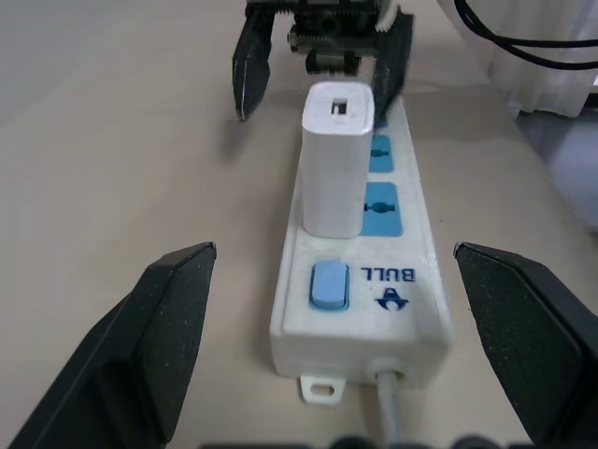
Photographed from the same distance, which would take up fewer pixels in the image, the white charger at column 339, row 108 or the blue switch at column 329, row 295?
the blue switch
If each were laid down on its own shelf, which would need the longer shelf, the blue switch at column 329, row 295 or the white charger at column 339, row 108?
the white charger
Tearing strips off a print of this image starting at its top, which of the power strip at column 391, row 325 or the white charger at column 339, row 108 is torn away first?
the white charger
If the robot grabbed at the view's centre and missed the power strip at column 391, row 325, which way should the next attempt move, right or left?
right
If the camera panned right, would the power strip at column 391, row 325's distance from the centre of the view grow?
no
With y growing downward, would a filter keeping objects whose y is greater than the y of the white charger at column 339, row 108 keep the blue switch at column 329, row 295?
yes
